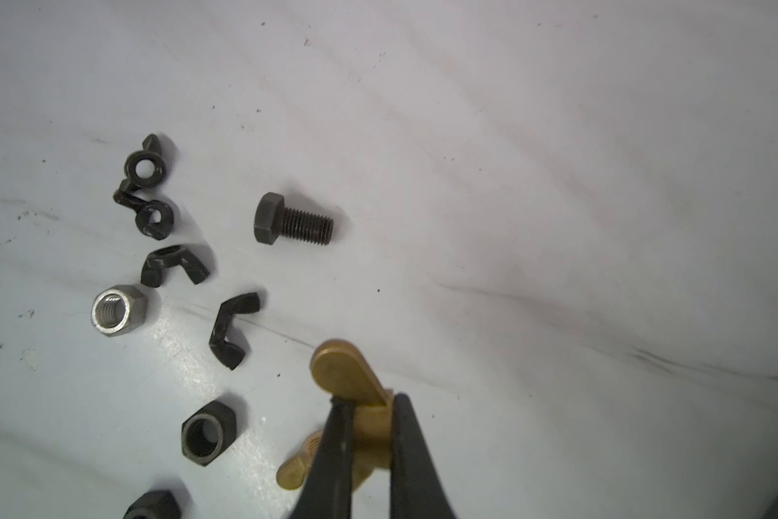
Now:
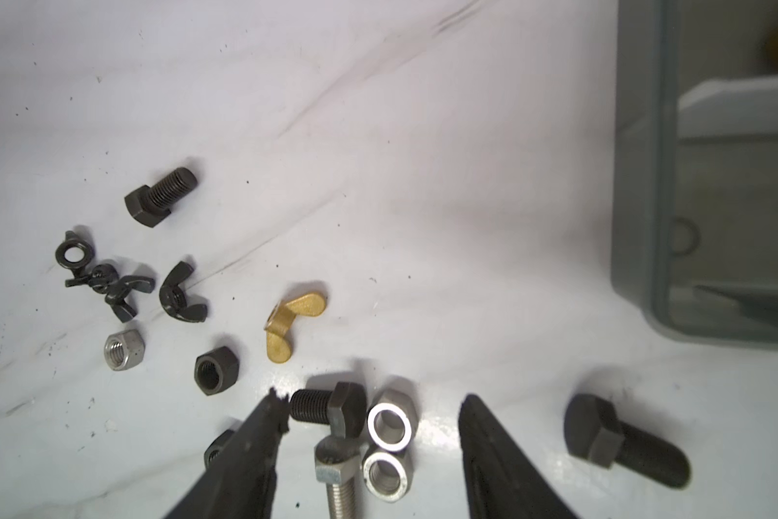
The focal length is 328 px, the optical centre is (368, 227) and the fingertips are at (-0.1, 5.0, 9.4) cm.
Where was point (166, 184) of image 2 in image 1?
[310, 222]
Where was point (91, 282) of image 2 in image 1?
[141, 215]
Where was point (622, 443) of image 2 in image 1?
out of view
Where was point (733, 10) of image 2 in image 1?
out of view
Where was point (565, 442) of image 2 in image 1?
out of view
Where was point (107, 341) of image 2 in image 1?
[112, 292]
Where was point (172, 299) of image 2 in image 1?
[223, 325]
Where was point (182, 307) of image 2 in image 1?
[222, 336]
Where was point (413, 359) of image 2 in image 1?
out of view
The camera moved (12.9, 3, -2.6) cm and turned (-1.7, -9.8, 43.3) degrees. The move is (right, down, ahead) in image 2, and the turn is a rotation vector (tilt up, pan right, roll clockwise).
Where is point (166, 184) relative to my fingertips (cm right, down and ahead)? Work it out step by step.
Same point in image 1: (310, 222)
Lens distortion: small
Corrected for the turn = (310, 222) rotated by (1.7, 9.8, -43.3) degrees = (370, 234)
Shift in x = 370 − 166 = 204 px
Pixels from centre = 370 − 368 = 2 px
Depth = (focal length × move right − pixels from centre × move ahead) ÷ shift = (328 × 12.9 − 2 × (-2.6)) ÷ 204 = (4231.2 − (-5.2)) ÷ 204 = 4236.4 ÷ 204 = 20.8 cm
Right of the camera ≈ -12.8 cm
Down from the camera ≈ -2.5 cm
Offset = (right, down, depth) − fingertips = (-12.8, -2.5, 20.8) − (-0.1, 5.0, 9.4) = (-12.7, -7.5, 11.4) cm
Between the fingers? no
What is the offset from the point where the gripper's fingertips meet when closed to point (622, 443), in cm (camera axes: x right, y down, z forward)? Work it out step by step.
Same point in image 1: out of view, so can't triangulate
Depth by eye ≈ 12.9 cm
Right of the camera ≈ 10.0 cm
Down from the camera ≈ 8.0 cm
Offset = (right, down, depth) − fingertips = (10.0, 8.0, 12.9) − (-0.1, 5.0, 9.4) = (10.1, 3.0, 3.5) cm
Between the fingers? no
